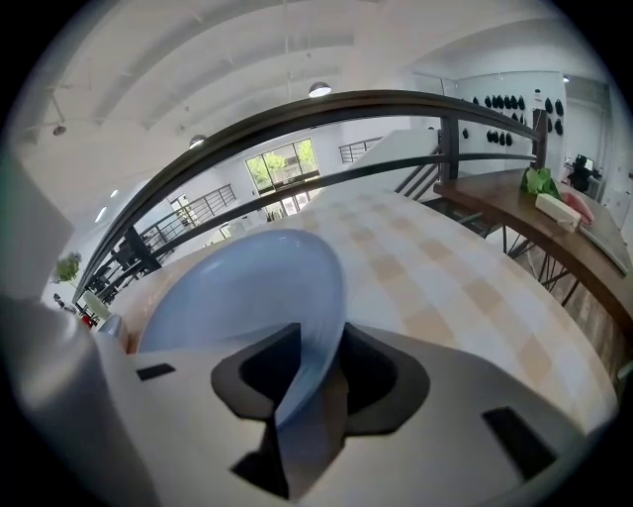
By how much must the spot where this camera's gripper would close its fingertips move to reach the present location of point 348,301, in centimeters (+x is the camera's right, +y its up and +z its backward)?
(3.2, 0.9, -2.0)

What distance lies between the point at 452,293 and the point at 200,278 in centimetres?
27.6

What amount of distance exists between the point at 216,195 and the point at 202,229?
675.4cm

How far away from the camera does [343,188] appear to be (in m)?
1.89

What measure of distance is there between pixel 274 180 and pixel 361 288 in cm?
828.6

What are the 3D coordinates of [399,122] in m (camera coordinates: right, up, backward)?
(1.746, 2.860, -2.442)

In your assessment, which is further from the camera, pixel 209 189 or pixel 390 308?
pixel 209 189

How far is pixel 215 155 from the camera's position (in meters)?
0.33

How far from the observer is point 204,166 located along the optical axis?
13.60 inches

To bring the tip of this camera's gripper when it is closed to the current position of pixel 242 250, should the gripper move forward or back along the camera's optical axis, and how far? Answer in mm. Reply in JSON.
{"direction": "forward", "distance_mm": 67}

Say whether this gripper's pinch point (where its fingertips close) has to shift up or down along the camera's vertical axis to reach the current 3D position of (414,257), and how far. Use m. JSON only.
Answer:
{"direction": "up", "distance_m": 0.046}

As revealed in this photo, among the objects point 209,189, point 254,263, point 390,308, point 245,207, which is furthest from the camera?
point 209,189

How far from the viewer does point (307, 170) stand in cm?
709.1

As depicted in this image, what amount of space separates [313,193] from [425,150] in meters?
7.07

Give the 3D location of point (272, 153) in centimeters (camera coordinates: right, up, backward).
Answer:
(-231.0, 475.8, -631.9)

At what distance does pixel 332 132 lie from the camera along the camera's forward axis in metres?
5.85

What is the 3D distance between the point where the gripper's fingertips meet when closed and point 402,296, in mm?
82

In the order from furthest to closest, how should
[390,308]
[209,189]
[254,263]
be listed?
[209,189]
[254,263]
[390,308]

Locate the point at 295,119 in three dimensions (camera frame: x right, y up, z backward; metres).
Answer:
(-0.066, 0.355, -0.320)

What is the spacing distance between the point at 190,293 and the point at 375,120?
16.204 ft

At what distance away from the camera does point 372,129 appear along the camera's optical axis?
3.43m

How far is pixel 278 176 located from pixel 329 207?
315.76 inches

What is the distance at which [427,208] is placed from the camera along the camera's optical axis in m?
0.23

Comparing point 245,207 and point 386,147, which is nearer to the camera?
point 245,207

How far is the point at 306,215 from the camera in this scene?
12.93 inches

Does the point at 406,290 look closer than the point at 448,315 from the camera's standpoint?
No

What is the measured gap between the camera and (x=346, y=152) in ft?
19.39
